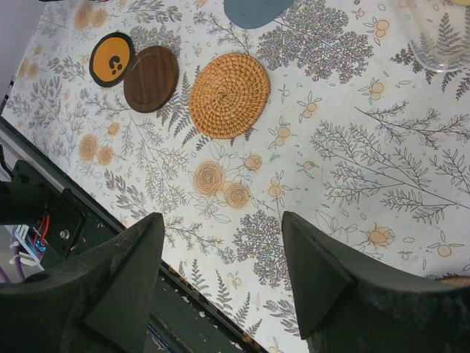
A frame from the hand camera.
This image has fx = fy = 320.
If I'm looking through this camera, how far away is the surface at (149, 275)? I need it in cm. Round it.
About 12 cm
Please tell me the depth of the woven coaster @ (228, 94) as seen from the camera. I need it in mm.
About 356 mm
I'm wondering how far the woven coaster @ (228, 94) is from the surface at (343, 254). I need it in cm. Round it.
About 29 cm
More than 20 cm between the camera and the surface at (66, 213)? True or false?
True
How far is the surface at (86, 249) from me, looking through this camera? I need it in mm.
About 436 mm
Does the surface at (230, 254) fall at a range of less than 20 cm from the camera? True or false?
False
